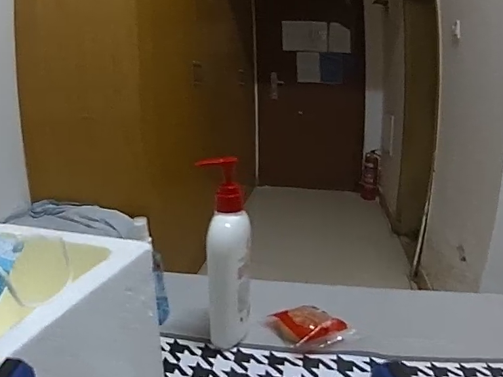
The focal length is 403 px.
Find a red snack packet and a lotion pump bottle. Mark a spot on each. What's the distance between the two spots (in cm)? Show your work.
Red snack packet: pixel (308, 325), depth ≈ 42.0 cm
Lotion pump bottle: pixel (228, 260), depth ≈ 38.9 cm
Gap in the image plane ≈ 11.6 cm
Depth gap = 42.0 − 38.9 = 3.1 cm
Total distance = √(gap in the image plane² + depth gap²) = √(11.6² + 3.1²) = 12.0 cm
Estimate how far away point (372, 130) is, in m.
3.46
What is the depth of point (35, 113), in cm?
153.3
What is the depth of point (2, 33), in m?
1.34
